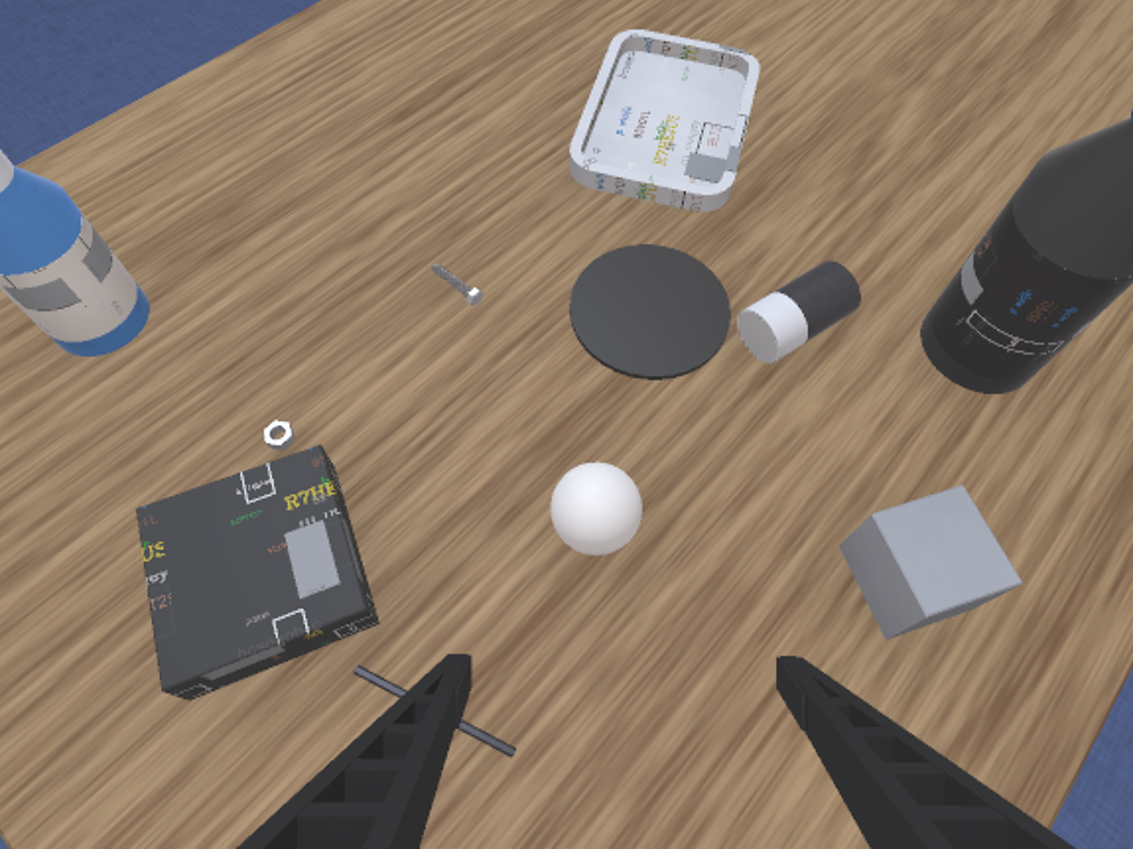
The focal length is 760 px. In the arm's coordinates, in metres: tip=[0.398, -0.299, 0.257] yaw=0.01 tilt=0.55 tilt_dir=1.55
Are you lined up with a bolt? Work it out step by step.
Bolt: pixel (458, 284)
Where the gripper would land: (587, 752)
Gap right in the image ≈ -0.075 m
Gap up in the image ≈ 0.241 m
Image right, in the arm's axes = (cos(yaw), sin(yaw)) = (cos(0.01), sin(0.01)) = (1.000, 0.010)
Image up, in the arm's axes = (-sin(yaw), cos(yaw)) = (-0.010, 1.000)
Move = gap right × image right + gap up × image up = -0.075 × (1.000, 0.010) + 0.241 × (-0.010, 1.000) = (-0.077, 0.240) m
Goal = tip + move = (0.398, -0.299) + (-0.077, 0.240) = (0.321, -0.059) m
Length of the move = √((-0.077)² + 0.240²) = 0.252 m
Lined up (within 0.02 m)? 0.252 ≥ 0.02, so no
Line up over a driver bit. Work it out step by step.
Driver bit: pixel (466, 727)
Where the gripper would land: (587, 752)
Gap right in the image ≈ -0.052 m
Gap up in the image ≈ 0.009 m
Image right, in the arm's axes = (cos(yaw), sin(yaw)) = (cos(0.01), sin(0.01)) = (1.000, 0.010)
Image up, in the arm's axes = (-sin(yaw), cos(yaw)) = (-0.010, 1.000)
Move = gap right × image right + gap up × image up = -0.052 × (1.000, 0.010) + 0.009 × (-0.010, 1.000) = (-0.052, 0.008) m
Goal = tip + move = (0.398, -0.299) + (-0.052, 0.008) = (0.346, -0.291) m
Length of the move = √((-0.052)² + 0.008²) = 0.053 m
Lined up already (within 0.02 m)? 0.053 ≥ 0.02, so no
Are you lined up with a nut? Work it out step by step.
Nut: pixel (284, 440)
Where the gripper would land: (587, 752)
Gap right in the image ≈ -0.154 m
Gap up in the image ≈ 0.141 m
Image right, in the arm's axes = (cos(yaw), sin(yaw)) = (cos(0.01), sin(0.01)) = (1.000, 0.010)
Image up, in the arm's axes = (-sin(yaw), cos(yaw)) = (-0.010, 1.000)
Move = gap right × image right + gap up × image up = -0.154 × (1.000, 0.010) + 0.141 × (-0.010, 1.000) = (-0.155, 0.139) m
Goal = tip + move = (0.398, -0.299) + (-0.155, 0.139) = (0.243, -0.160) m
Length of the move = √((-0.155)² + 0.139²) = 0.208 m
Lined up (within 0.02 m)? 0.208 ≥ 0.02, so no
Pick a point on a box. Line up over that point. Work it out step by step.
Box: pixel (251, 574)
Where the gripper would land: (587, 752)
Gap right in the image ≈ -0.147 m
Gap up in the image ≈ 0.066 m
Image right, in the arm's axes = (cos(yaw), sin(yaw)) = (cos(0.01), sin(0.01)) = (1.000, 0.010)
Image up, in the arm's axes = (-sin(yaw), cos(yaw)) = (-0.010, 1.000)
Move = gap right × image right + gap up × image up = -0.147 × (1.000, 0.010) + 0.066 × (-0.010, 1.000) = (-0.148, 0.065) m
Goal = tip + move = (0.398, -0.299) + (-0.148, 0.065) = (0.250, -0.234) m
Length of the move = √((-0.148)² + 0.065²) = 0.162 m
Lined up already (within 0.02 m)? 0.162 ≥ 0.02, so no
